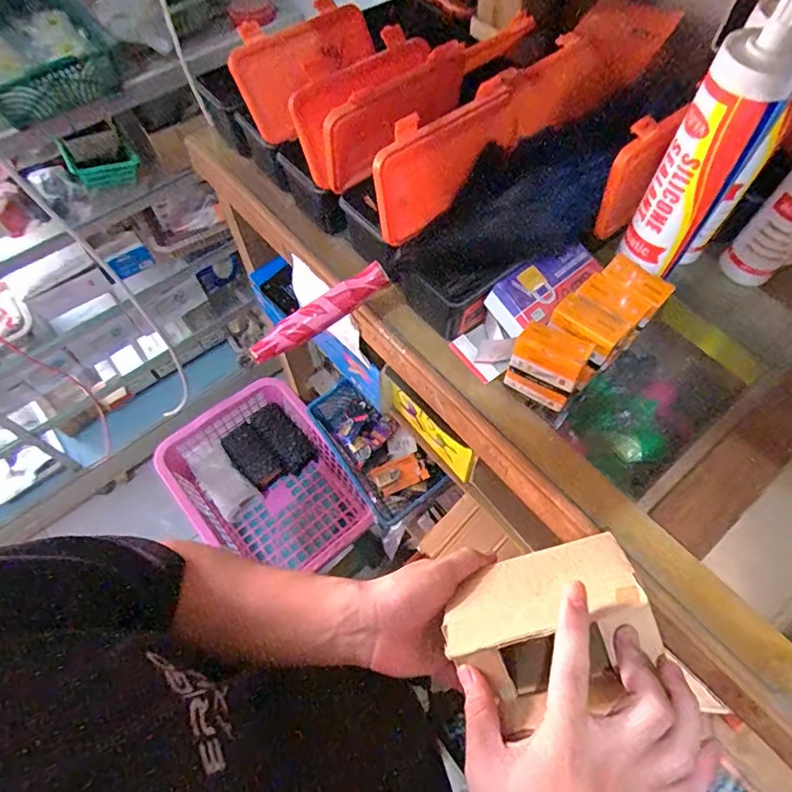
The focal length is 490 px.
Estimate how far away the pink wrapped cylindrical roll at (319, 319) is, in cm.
38.3
